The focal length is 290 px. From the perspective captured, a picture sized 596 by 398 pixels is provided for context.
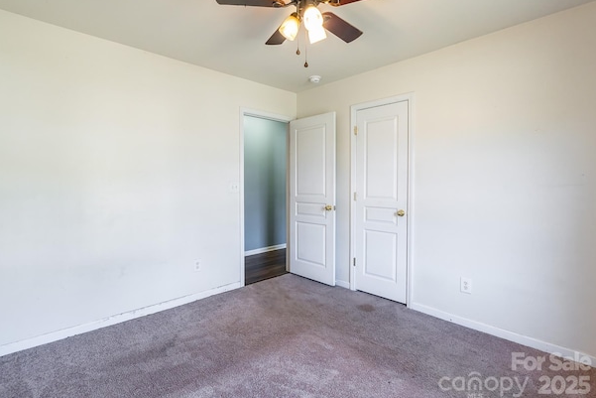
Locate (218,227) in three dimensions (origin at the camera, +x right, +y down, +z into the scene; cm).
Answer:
(-90, 33, 331)

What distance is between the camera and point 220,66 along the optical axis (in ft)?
10.2

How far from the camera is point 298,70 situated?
3.18 m

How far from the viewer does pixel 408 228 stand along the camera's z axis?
9.59 feet

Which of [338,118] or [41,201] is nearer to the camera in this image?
[41,201]

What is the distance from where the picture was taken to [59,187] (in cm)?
232

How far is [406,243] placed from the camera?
2.95 meters

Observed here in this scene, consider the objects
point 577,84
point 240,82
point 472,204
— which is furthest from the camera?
point 240,82

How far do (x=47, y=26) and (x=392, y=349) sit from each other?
363cm

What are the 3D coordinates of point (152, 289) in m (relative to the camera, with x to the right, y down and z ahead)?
(-1.42, 0.88, 2.83)

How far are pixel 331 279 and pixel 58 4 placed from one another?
3.47 meters

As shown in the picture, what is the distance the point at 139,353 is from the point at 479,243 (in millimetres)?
2849

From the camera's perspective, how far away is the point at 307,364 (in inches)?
79.4

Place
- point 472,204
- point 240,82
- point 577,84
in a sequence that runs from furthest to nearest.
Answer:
point 240,82 → point 472,204 → point 577,84

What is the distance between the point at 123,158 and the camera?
2.63 metres

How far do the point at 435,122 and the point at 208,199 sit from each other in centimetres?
244

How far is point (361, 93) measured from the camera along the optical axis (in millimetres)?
3288

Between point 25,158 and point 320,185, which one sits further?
point 320,185

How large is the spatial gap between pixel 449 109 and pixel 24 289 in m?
3.77

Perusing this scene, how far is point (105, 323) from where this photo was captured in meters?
2.54

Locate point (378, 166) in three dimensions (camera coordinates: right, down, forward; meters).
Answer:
(0.87, -0.35, 3.14)

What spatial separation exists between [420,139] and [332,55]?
46.1 inches

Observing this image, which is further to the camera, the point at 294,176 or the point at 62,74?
the point at 294,176
